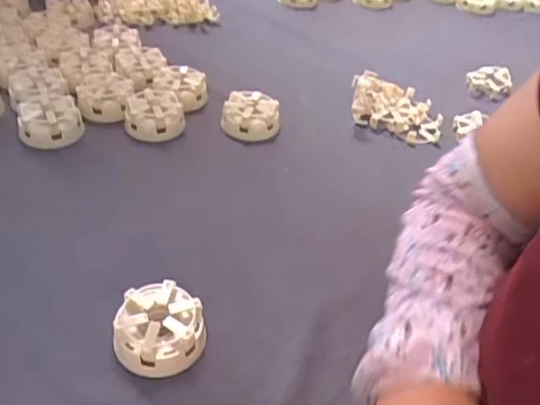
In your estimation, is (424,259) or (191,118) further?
(191,118)

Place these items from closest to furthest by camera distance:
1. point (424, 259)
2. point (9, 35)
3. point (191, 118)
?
point (424, 259) < point (191, 118) < point (9, 35)

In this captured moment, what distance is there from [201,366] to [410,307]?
160mm

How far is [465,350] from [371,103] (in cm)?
41.3

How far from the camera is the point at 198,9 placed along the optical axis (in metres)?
0.89

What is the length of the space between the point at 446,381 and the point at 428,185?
0.16 meters

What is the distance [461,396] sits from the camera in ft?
1.02

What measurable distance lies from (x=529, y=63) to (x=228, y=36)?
1.867 feet

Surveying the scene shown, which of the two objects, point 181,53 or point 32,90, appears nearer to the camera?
point 32,90

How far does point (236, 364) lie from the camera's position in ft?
1.38

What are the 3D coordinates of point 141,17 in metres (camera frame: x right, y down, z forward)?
(-0.202, -0.289, 0.881)

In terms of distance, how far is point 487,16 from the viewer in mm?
1016

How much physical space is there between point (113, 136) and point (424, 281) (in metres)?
0.41

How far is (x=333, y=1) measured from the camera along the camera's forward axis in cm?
97.5

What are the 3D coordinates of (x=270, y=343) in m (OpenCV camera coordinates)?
(0.000, 0.109, 0.438)

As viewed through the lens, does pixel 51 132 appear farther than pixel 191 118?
No

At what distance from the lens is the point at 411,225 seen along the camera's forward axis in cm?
40.7

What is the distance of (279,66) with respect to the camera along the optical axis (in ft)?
2.97

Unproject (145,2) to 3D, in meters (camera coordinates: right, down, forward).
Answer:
(-0.201, -0.321, 0.903)

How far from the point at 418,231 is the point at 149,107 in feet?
1.18

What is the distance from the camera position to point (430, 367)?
323mm

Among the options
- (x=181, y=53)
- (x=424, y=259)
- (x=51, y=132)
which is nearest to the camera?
(x=424, y=259)

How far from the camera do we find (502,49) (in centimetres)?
103.4
